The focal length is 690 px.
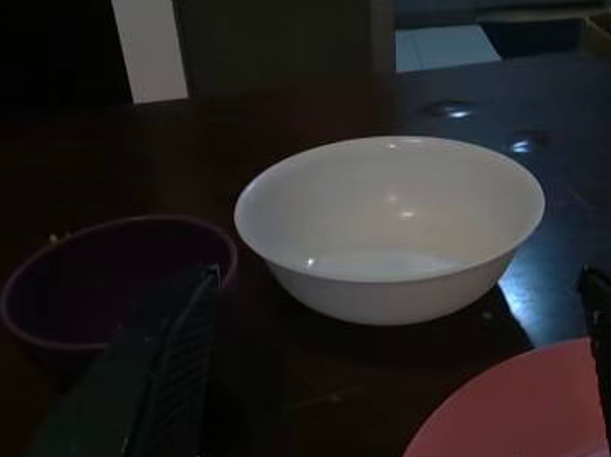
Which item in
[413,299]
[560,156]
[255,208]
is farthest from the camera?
[560,156]

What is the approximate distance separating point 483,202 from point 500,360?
0.100m

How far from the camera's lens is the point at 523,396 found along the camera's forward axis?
27.1 centimetres

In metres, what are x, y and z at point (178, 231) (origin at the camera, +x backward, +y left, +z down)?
(-0.326, 0.059, 0.001)

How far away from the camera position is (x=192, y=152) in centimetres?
56.0

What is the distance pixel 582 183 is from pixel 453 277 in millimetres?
206

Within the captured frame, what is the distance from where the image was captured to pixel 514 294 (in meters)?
0.356

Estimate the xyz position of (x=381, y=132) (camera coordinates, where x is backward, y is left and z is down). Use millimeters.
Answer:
(-559, -62, -78)

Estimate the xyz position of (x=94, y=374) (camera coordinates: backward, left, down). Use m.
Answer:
(-0.080, 0.024, 0.017)

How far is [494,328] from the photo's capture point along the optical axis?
33.4cm

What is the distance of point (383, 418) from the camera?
0.956 feet

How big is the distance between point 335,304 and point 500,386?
0.266 feet

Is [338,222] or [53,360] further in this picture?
[338,222]

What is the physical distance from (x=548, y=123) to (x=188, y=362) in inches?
19.92

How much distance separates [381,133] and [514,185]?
0.673ft

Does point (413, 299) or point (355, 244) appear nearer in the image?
point (413, 299)

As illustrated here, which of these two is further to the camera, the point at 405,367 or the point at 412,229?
the point at 412,229

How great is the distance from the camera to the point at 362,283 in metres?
0.298

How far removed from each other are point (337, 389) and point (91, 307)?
12.0 centimetres

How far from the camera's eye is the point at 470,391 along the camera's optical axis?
27.1 centimetres

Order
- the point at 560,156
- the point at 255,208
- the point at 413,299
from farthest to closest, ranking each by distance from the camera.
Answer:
1. the point at 560,156
2. the point at 255,208
3. the point at 413,299

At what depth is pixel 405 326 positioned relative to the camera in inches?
13.46

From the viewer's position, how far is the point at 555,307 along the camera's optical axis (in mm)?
343
